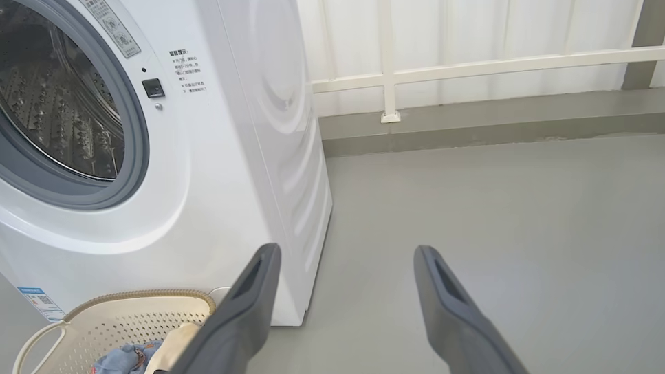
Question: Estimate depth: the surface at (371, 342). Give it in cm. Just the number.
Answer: 58.0

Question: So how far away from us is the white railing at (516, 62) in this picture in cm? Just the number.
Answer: 112.5

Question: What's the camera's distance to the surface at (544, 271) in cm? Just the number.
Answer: 64.8

